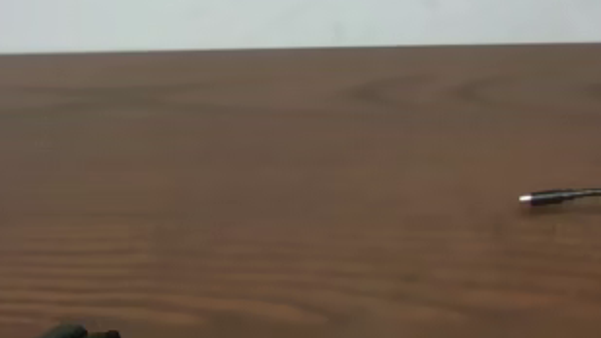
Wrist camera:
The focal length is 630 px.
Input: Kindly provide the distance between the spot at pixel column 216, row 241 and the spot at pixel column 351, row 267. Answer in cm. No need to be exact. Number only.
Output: 8
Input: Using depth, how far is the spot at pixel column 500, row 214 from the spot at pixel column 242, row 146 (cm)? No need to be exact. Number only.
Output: 20
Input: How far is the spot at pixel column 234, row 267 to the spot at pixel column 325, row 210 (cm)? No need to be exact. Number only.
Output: 7
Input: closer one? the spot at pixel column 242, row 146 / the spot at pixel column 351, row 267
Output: spot at pixel column 351, row 267
